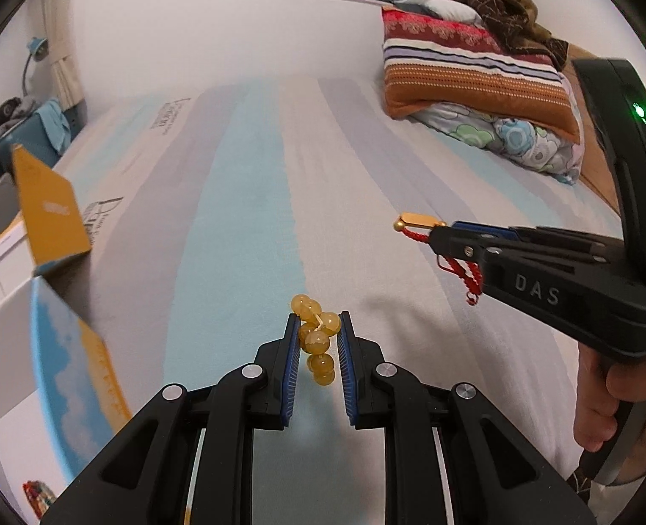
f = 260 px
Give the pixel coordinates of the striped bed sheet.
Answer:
(244, 236)
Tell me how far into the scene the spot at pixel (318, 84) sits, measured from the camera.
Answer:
80.3 cm
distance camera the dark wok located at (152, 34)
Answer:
I'd need a view that shows the dark wok, and this one doesn't.
